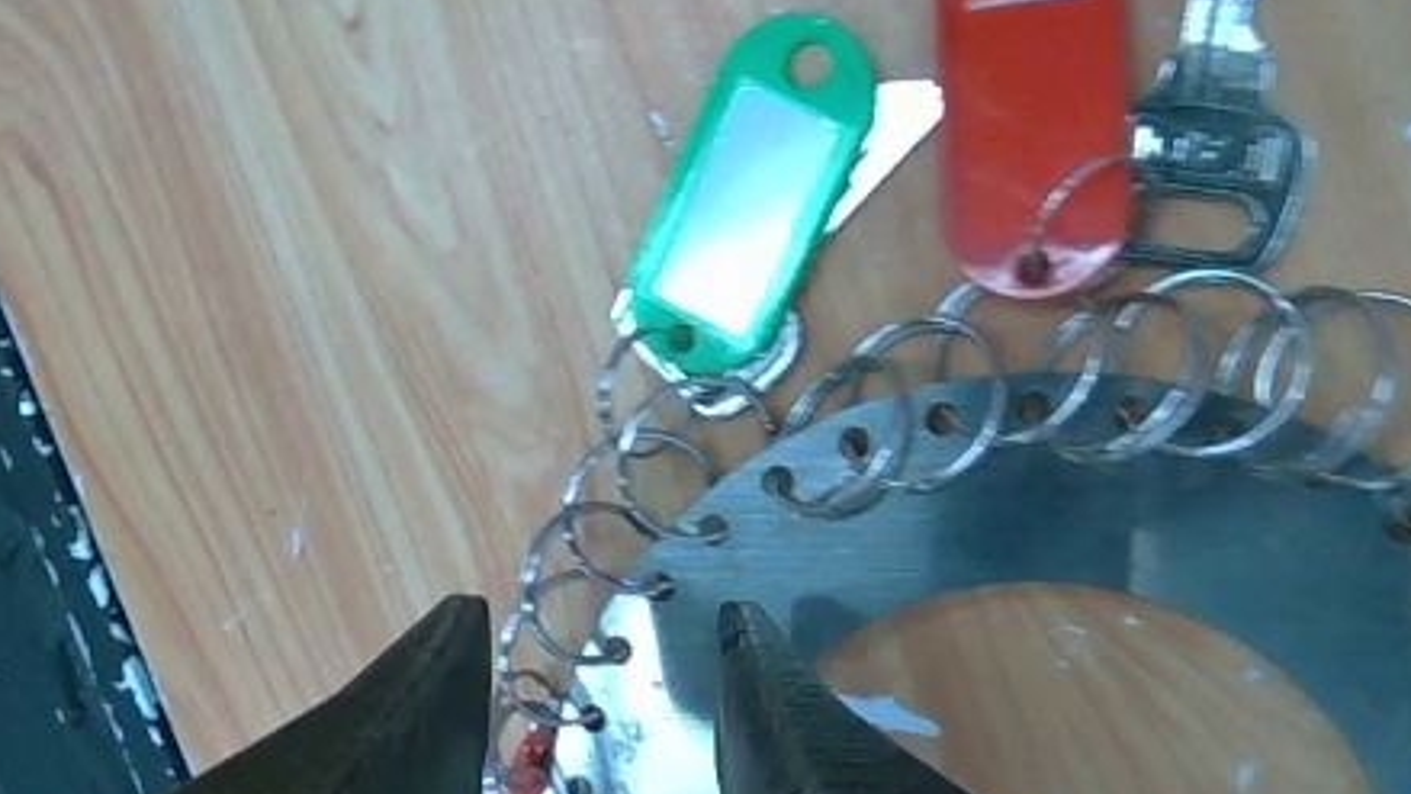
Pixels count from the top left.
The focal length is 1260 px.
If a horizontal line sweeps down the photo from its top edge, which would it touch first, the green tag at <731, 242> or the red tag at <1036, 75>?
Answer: the red tag
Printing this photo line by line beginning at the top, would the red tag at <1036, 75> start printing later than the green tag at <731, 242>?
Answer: no
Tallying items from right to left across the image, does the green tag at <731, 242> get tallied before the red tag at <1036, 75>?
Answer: no
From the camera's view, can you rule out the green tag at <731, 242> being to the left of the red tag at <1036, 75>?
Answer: no
